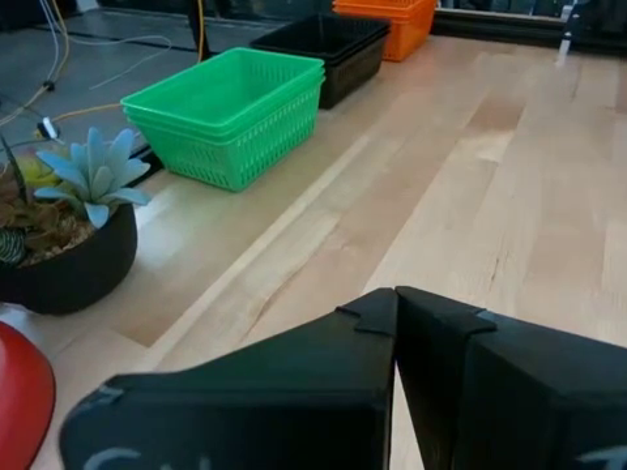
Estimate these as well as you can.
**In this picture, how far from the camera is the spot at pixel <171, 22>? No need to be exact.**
About 331 cm.

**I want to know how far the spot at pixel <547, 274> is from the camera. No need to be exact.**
27 cm from the camera.

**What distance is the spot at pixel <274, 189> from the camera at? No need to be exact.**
Maybe 38 cm.

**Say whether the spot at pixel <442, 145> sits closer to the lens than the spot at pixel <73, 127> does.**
yes

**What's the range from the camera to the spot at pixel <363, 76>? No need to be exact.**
I'd say 53 cm.

